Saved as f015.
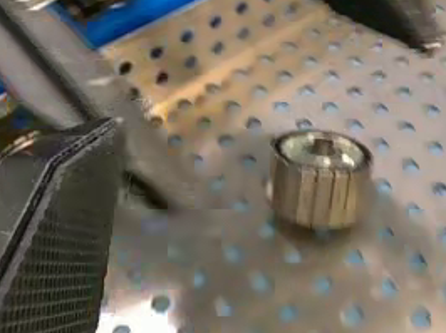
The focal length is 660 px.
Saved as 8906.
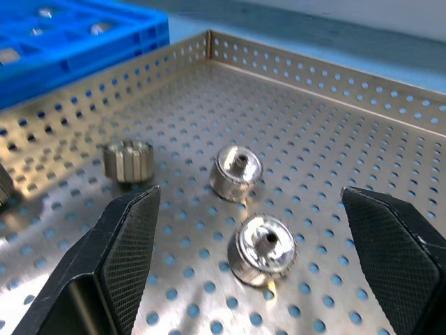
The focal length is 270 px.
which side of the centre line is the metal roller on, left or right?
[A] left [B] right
[A] left
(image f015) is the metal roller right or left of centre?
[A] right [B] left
[A] right
